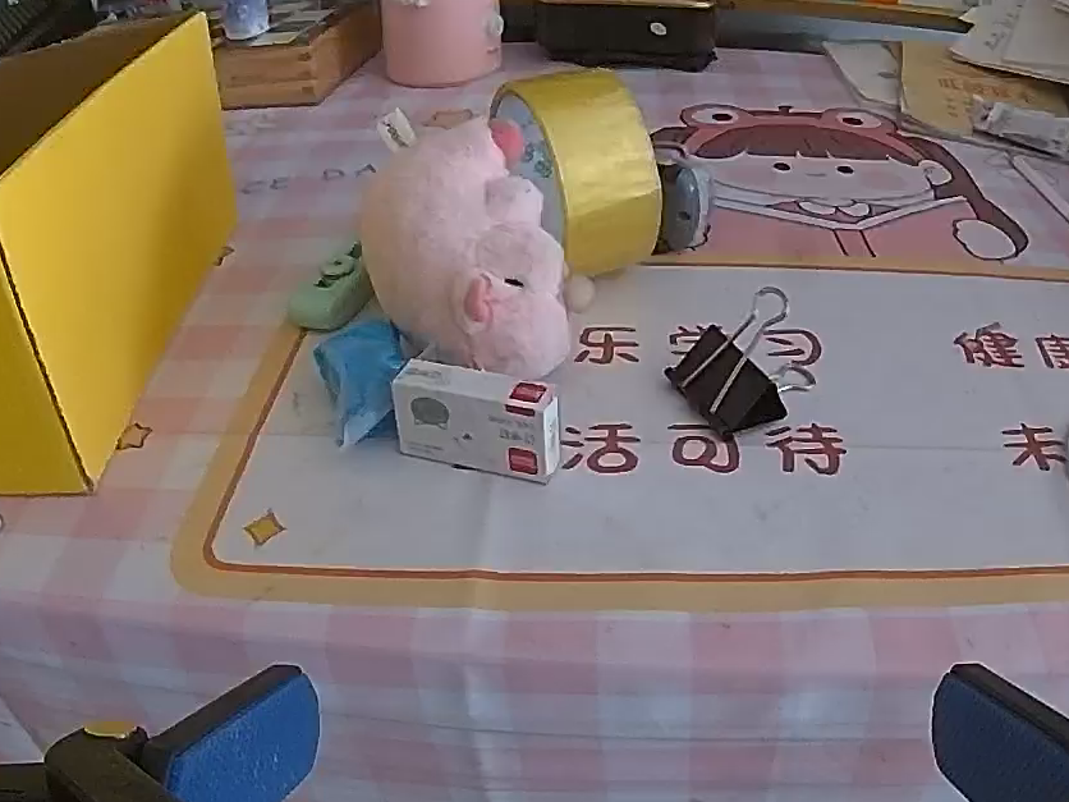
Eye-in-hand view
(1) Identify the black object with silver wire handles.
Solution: It is a binder clip.
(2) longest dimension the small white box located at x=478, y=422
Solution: 58 millimeters.
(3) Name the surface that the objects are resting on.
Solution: A table with a pink checked tablecloth
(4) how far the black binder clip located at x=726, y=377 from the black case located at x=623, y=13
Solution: 412 millimeters.
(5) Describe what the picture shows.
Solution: A pink plush toy, a roll of yellow tape, a small white box, a binder clip and other items sit on a cloth-covered table, with a yellow box on the left and blue-padded gripper fingers at the bottom.
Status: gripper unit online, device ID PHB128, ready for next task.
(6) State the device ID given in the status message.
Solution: The device ID is PHB128.
